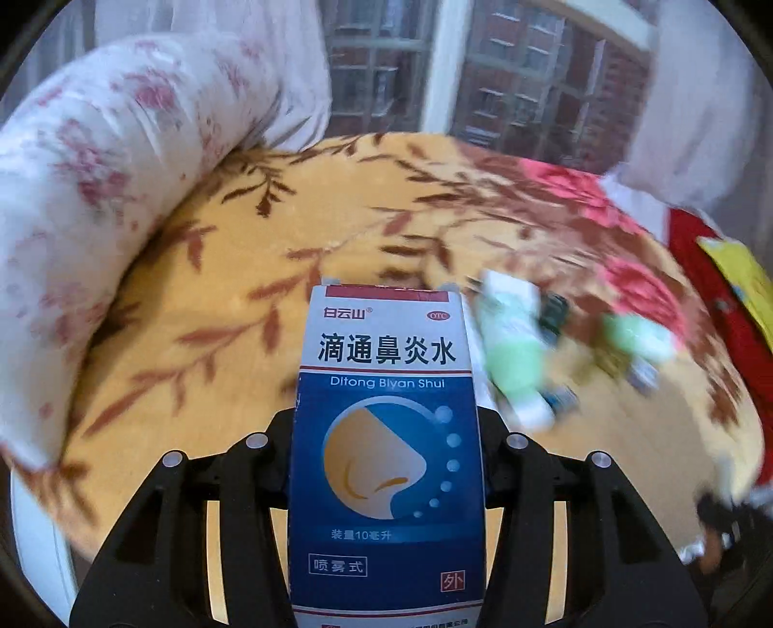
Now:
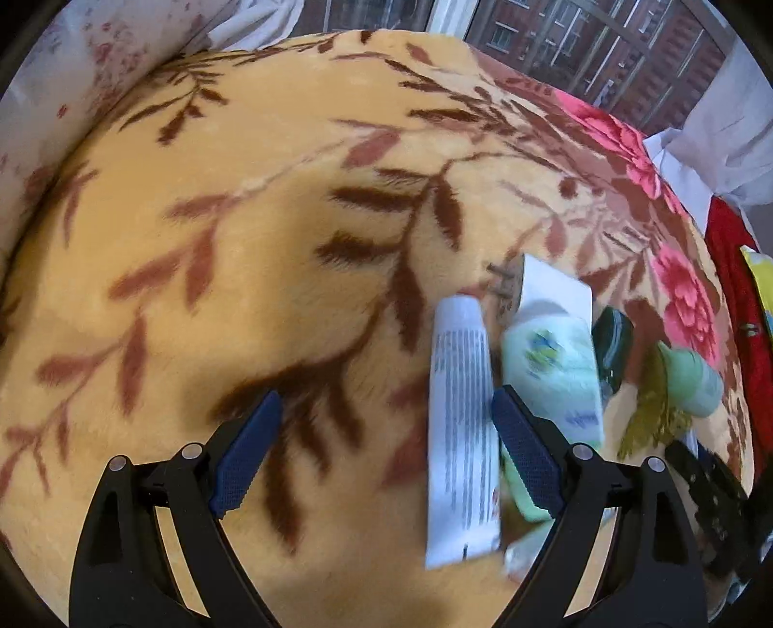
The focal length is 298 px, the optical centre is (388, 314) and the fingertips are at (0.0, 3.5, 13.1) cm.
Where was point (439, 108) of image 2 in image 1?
[434, 194]
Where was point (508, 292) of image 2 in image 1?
[481, 290]
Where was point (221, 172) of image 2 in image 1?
[311, 236]
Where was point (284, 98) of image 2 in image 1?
[334, 192]
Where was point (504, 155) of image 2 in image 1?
[479, 219]
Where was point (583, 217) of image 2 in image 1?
[536, 250]
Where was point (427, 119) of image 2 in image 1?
[427, 203]
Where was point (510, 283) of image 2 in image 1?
[482, 287]
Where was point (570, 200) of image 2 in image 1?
[528, 240]
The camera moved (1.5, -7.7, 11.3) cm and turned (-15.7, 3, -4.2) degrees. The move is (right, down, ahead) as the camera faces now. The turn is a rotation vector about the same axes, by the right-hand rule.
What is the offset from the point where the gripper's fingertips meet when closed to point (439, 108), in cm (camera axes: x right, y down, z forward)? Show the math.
Match in image 1: (434, 194)
Lens distortion: too large to triangulate
Depth by eye ≈ 22.0 cm
Right of the camera ≈ 4.6 cm
Down from the camera ≈ -18.6 cm
From the fingertips = (right, down, depth) − fingertips = (4.6, -18.6, 22.0) − (0.0, 3.5, 13.1) = (4.6, -22.1, 8.9) cm
Between the fingers? no
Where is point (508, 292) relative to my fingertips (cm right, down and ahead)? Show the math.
Match in image 1: (481, 290)
Lens distortion: small
Without the rotation = (481, 290) rotated by (15.7, -3, 4.2) degrees = (474, 212)
Shift in y = 212 − 292 = -80 px
Pixels from centre = 212 − 314 = -102 px
Depth = (focal length × move down − pixels from centre × move ahead) ÷ shift = (298 × (-7.7) − (-102) × 11.3) ÷ (-80) = (-2294.6 − (-1152.6)) ÷ (-80) = -1142 ÷ (-80) = 14.3 cm
Right of the camera ≈ 6.0 cm
Down from the camera ≈ -1.1 cm
From the fingertips = (right, down, depth) − fingertips = (6.0, -1.1, 14.3) − (0.0, 3.5, 13.1) = (6.0, -4.6, 1.2) cm
Between the fingers? no
